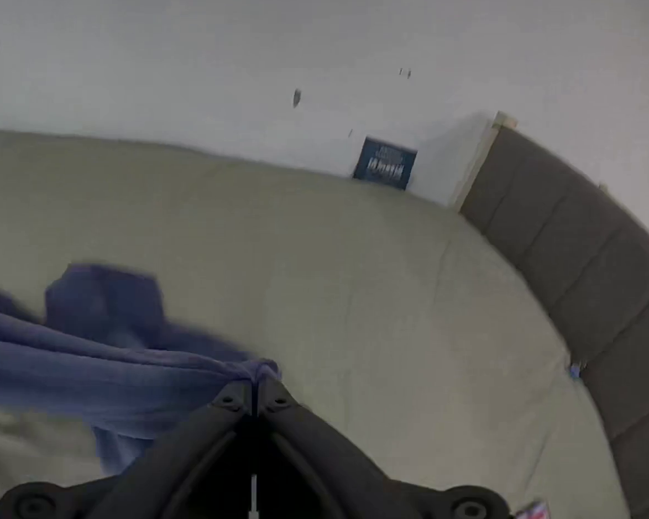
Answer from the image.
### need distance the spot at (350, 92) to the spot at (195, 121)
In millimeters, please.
Looks like 431 millimeters.

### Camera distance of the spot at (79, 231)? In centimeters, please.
It's about 35.4 centimeters away.

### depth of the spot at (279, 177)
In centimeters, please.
About 66.6 centimeters from the camera.

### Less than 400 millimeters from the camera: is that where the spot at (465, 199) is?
Nope.

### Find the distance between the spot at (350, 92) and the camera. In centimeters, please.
It's roughly 77.0 centimeters from the lens.

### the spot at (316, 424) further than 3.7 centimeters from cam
Yep.

